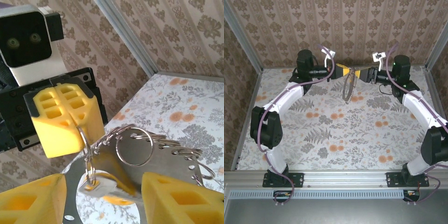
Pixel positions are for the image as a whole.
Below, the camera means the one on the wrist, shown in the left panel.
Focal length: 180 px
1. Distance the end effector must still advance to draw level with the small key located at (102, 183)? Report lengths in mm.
14
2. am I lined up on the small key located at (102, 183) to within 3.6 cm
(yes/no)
yes
